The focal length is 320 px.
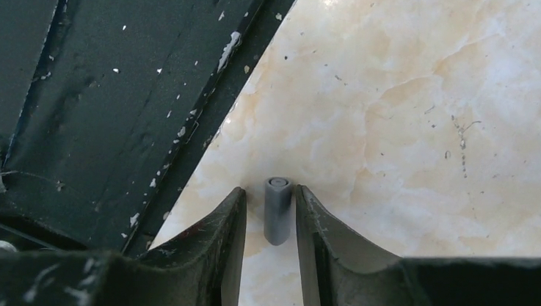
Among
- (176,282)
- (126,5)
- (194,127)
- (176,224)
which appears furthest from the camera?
(176,224)

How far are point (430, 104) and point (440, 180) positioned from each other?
38 mm

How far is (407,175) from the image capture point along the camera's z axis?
14.5 cm

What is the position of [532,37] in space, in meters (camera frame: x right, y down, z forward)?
(0.103, -0.046, 0.120)

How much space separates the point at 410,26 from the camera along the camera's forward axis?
120 millimetres

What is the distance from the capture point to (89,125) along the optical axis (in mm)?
138

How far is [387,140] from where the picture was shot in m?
0.139

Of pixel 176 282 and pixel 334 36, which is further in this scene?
pixel 334 36

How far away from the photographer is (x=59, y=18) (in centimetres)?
12.0

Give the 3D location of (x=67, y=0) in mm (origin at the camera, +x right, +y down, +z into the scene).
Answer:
(-75, -57, 118)

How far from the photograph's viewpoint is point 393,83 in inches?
5.09

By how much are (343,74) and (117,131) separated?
0.327 feet

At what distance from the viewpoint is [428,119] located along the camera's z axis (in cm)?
13.5

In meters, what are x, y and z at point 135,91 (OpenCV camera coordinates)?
(-0.056, -0.026, 0.132)

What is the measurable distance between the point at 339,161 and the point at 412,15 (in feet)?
0.218

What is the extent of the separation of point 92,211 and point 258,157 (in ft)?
0.283

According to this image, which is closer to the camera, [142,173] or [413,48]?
[413,48]

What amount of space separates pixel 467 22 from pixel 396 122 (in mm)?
47

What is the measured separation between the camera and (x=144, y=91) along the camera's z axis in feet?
0.434

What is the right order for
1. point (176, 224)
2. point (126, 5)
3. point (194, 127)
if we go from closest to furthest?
1. point (126, 5)
2. point (194, 127)
3. point (176, 224)

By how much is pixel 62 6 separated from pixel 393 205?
0.532ft

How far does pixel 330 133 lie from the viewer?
0.456 ft

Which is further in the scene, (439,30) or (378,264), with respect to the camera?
(439,30)
